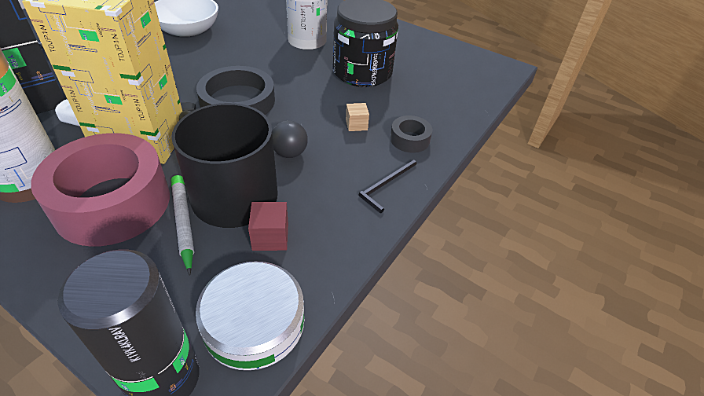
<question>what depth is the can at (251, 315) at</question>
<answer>35.8 cm</answer>
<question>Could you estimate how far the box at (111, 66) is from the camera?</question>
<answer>43.6 cm</answer>
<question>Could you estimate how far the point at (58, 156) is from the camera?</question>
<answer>45.2 cm</answer>
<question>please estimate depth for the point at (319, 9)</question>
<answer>68.1 cm</answer>
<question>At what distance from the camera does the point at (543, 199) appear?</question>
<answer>184.9 cm</answer>
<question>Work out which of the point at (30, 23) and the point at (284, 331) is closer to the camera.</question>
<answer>the point at (284, 331)</answer>
